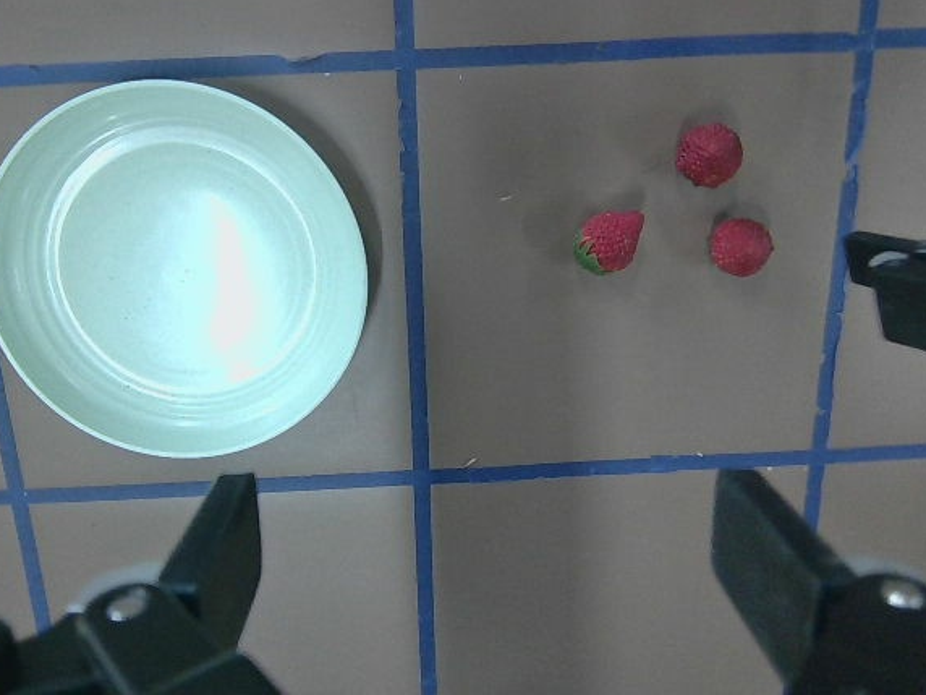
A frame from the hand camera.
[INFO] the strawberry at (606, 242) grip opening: 1 in
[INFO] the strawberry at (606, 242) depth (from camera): 15 in
